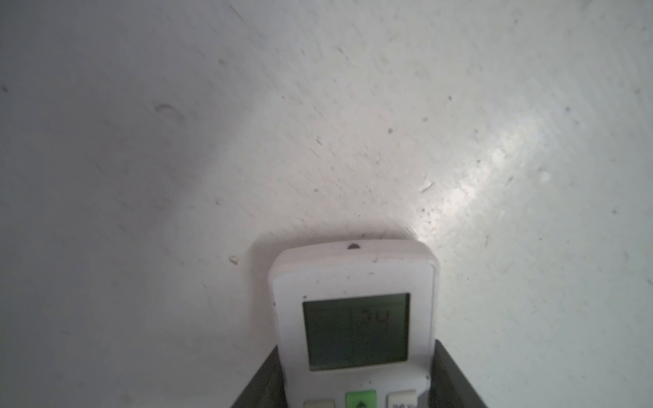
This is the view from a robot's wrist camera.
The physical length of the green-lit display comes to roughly 1.3 inches.
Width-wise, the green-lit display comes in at 0.9 inches.
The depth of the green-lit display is 2.8 inches.
